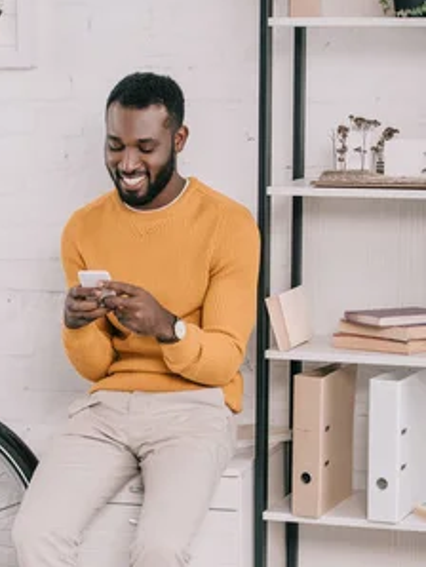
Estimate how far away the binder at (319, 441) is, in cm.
365.2
